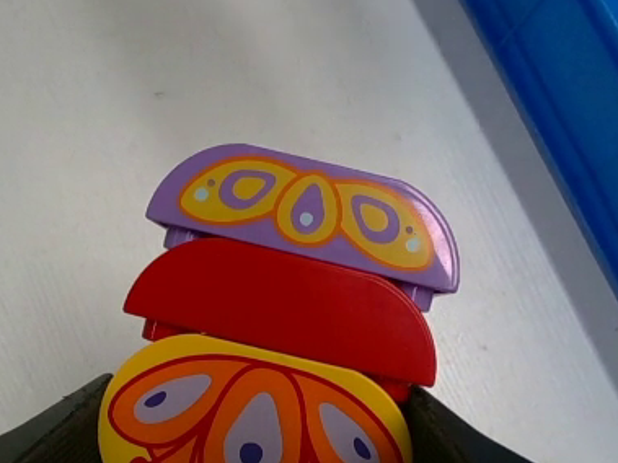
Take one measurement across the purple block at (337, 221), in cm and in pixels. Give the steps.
True span ~ 5.8 cm
Endpoints: (173, 171), (456, 258)
Span in the image = sqrt((456 - 173)**2 + (258 - 171)**2) = 296 px
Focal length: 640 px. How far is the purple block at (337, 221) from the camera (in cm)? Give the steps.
Depth = focal length * true span / span in the image = 640 * 5.8 / 296 = 12.5 cm
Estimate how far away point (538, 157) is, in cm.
33.7
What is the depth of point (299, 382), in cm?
12.2
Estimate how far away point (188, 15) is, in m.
0.323
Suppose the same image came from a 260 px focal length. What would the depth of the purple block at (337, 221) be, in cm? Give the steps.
Depth = focal length * true span / span in the image = 260 * 5.8 / 296 = 5.1 cm
